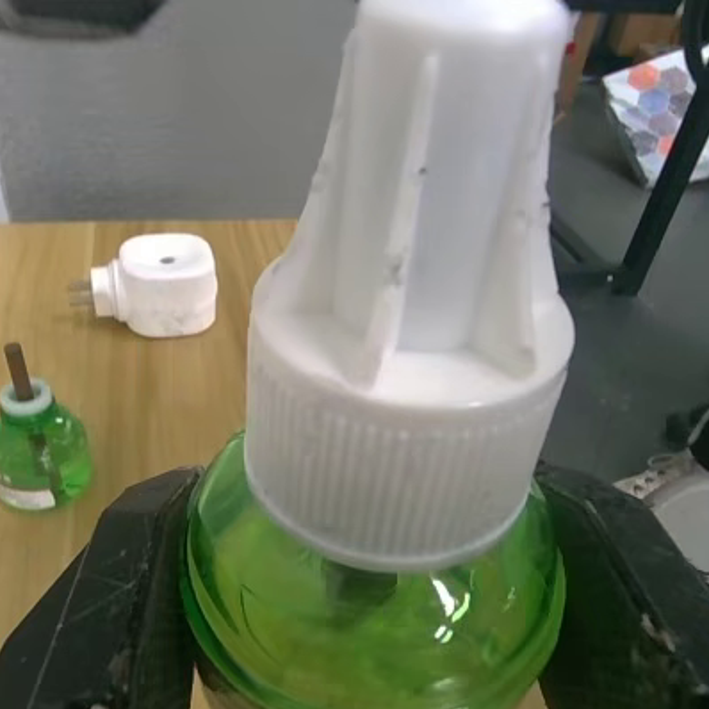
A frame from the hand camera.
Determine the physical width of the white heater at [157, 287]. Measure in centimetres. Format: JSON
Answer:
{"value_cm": 5.7}
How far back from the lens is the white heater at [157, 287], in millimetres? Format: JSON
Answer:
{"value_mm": 379}
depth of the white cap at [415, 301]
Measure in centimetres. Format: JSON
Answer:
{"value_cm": 5.7}
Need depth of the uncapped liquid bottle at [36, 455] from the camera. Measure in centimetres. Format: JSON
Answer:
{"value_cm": 28.0}
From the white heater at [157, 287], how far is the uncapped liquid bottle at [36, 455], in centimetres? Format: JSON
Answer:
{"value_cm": 13.4}
